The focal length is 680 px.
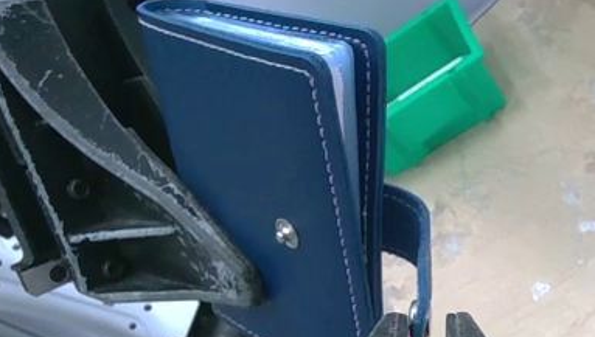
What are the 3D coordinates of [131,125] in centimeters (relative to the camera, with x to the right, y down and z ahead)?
(-5.5, -1.4, 24.8)

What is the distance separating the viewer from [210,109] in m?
0.18

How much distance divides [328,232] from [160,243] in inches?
3.22

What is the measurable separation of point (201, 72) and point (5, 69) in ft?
0.26

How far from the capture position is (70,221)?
244 millimetres

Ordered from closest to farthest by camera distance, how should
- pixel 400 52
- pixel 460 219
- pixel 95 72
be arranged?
pixel 95 72 < pixel 460 219 < pixel 400 52

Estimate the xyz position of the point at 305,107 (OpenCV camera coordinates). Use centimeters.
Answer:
(0.2, -1.3, 15.3)

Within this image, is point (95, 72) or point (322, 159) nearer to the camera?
point (322, 159)

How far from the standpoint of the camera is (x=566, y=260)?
0.54 m

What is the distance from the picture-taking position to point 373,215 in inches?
6.46

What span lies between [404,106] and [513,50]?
16.0 centimetres

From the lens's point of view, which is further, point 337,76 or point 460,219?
point 460,219

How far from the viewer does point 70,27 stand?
24.8 centimetres

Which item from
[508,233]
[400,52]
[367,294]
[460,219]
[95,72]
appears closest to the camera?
[367,294]

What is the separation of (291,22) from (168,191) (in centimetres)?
7.1

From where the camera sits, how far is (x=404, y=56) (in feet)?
2.49

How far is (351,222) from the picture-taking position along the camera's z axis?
160mm

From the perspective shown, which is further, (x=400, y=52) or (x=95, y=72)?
(x=400, y=52)

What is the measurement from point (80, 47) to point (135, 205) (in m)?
0.06

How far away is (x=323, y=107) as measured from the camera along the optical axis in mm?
149

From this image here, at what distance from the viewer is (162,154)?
0.791 feet

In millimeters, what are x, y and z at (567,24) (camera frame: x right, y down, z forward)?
(286, -155, 699)

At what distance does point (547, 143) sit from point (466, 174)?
8.8 cm
